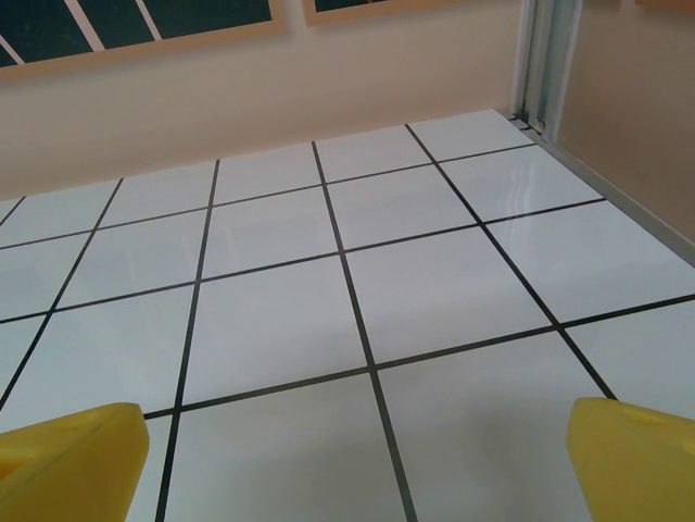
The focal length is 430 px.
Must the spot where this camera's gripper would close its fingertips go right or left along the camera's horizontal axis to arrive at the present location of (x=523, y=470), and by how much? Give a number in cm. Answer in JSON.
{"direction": "right", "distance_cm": 6.9}

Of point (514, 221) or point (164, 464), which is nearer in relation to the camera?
point (164, 464)

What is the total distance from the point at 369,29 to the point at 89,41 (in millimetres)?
264

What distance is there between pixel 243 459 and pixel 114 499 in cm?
11.4

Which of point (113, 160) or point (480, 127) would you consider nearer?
point (480, 127)

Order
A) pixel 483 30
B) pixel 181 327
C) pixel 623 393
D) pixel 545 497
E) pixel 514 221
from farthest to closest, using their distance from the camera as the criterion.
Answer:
pixel 483 30 → pixel 514 221 → pixel 181 327 → pixel 623 393 → pixel 545 497

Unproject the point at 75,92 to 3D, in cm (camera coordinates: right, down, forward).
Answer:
(-26.6, -16.8, 41.5)

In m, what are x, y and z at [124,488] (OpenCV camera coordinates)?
(-0.045, 0.045, 0.086)

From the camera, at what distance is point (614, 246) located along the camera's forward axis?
26.6 centimetres

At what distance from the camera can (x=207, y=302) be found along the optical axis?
10.77 inches

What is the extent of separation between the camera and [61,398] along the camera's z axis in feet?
0.747

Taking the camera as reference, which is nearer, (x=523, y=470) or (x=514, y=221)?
(x=523, y=470)

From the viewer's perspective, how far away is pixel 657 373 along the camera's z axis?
0.643 feet

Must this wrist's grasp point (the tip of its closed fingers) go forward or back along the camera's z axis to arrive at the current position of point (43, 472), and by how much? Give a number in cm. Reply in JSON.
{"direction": "back", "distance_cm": 2.9}

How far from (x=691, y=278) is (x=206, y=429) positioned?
27.1 cm

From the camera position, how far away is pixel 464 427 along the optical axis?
0.188 meters

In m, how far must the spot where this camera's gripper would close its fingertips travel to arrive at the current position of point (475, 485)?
0.104

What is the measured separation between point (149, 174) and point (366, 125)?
23.6cm

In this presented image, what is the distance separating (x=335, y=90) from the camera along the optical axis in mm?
454

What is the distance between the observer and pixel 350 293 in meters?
0.264

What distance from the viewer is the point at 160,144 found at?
454mm

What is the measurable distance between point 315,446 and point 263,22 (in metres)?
0.385

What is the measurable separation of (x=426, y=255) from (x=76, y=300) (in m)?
0.240

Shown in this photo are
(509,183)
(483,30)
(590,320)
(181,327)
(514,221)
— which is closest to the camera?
(590,320)

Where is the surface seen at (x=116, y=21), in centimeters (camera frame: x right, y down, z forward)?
(-21.0, -22.2, 38.7)

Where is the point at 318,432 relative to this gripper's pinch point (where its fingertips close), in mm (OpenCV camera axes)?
(-15, 41, 101)

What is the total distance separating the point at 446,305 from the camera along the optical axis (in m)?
0.246
